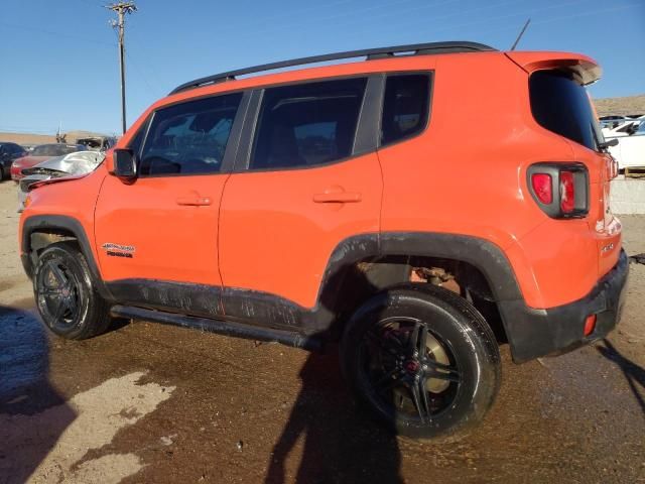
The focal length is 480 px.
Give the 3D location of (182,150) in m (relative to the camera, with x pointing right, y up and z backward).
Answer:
(-0.97, 0.63, -3.36)

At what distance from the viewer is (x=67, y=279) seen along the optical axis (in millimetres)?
3949

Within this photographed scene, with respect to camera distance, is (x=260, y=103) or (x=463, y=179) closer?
(x=463, y=179)

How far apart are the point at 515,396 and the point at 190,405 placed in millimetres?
2026

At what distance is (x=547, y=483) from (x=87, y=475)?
2151 millimetres

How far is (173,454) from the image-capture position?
247 cm

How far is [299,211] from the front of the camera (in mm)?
2656

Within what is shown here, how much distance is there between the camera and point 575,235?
2215 mm

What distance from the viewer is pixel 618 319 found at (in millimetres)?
2525

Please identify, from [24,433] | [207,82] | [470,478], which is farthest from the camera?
[207,82]

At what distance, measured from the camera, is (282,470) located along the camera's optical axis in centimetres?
232

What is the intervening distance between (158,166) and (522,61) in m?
2.41

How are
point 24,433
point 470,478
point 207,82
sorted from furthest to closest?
point 207,82
point 24,433
point 470,478

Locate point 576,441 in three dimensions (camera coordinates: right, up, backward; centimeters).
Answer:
(133, -104, -253)

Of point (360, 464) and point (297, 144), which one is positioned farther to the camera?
point (297, 144)

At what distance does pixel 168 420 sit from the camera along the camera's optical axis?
2.79 metres

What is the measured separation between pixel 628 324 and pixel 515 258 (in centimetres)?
275

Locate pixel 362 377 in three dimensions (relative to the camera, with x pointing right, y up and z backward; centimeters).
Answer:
(22, -74, -265)

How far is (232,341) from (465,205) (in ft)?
8.19

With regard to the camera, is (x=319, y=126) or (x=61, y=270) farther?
(x=61, y=270)

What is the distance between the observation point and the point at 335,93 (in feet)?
9.21

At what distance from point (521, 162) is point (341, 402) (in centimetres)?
174

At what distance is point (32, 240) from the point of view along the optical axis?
4.27m
